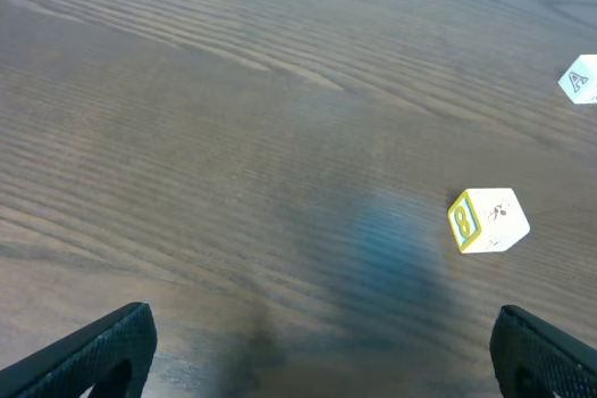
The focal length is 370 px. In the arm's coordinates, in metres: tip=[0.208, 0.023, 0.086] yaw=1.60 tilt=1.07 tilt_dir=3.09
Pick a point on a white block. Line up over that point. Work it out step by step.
White block: pixel (594, 75)
Where the gripper would land: (288, 381)
Error right in the picture ≈ 0.242 m
Error up in the picture ≈ 0.232 m
Picture right, in the arm's axes = (cos(yaw), sin(yaw)) = (cos(1.60), sin(1.60)) = (-0.029, 1.000)
Picture up, in the arm's axes = (-sin(yaw), cos(yaw)) = (-1.000, -0.029)
Move = error right × picture right + error up × picture up = 0.242 × (-0.029, 1.000) + 0.232 × (-1.000, -0.029) = (-0.239, 0.235) m
Target = tip + move = (0.208, 0.023) + (-0.239, 0.235) = (-0.031, 0.258) m
Length of the move = √((-0.239)² + 0.235²) = 0.335 m
Lined up before the move (within 0.02 m)? 0.335 ≥ 0.02, so no
